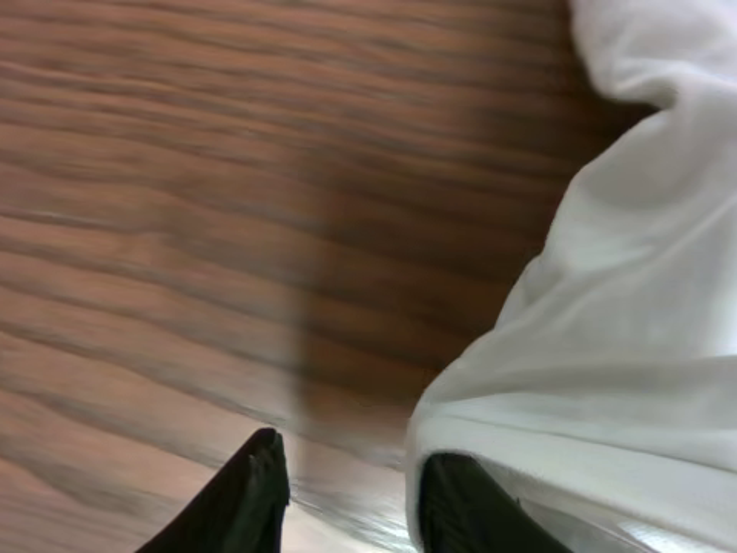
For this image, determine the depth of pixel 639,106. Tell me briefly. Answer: 11 centimetres from the camera.
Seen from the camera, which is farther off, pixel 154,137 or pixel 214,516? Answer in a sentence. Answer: My answer is pixel 154,137.
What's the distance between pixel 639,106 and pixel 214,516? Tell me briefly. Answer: Estimated: 11 centimetres.
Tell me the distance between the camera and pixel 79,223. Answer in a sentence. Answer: It's 12 centimetres away.
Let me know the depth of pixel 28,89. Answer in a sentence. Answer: It's roughly 12 centimetres from the lens.
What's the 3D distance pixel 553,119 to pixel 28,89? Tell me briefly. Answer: About 13 centimetres, straight-line.
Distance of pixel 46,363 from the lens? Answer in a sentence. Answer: It's roughly 12 centimetres from the lens.
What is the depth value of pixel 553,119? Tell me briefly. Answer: Around 11 centimetres.
